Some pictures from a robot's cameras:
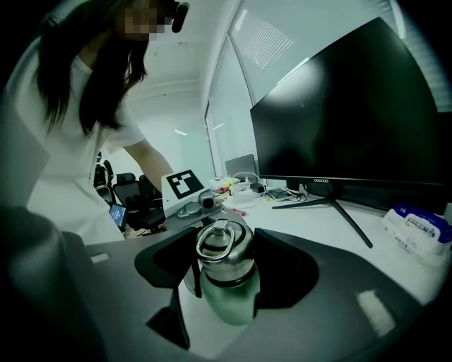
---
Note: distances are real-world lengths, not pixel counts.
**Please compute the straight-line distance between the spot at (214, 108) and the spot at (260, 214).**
About 1.81 m apart.

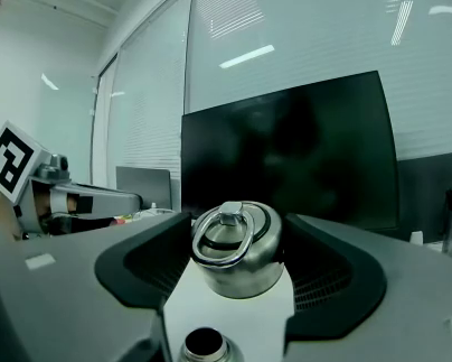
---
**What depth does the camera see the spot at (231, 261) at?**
0.08 m from the camera.

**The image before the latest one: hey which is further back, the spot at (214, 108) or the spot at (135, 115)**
The spot at (135, 115) is the farther one.

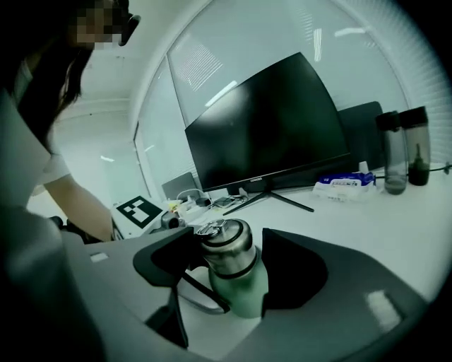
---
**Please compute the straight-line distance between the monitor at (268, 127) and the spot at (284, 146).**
Estimated: 0.08 m.

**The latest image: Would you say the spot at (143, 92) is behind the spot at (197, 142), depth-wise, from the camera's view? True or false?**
True

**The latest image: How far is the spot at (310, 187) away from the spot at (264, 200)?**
Close to 0.20 m.

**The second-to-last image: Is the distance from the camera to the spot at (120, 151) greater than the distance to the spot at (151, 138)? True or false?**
True

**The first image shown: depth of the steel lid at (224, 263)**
I'd estimate 0.07 m.

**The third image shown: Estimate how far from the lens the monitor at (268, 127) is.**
I'd say 0.31 m.

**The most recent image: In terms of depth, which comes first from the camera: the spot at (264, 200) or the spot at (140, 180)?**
The spot at (264, 200) is the nearer one.

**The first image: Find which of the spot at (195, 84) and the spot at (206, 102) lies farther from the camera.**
The spot at (195, 84) lies farther out.

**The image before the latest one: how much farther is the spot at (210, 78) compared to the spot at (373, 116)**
Roughly 0.41 m farther from the camera.

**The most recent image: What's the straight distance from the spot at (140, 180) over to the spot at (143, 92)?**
1.83 m

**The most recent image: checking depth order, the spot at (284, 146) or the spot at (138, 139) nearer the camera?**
That would be the spot at (284, 146).

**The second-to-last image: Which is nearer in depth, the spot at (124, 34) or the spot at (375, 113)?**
Closer: the spot at (375, 113)

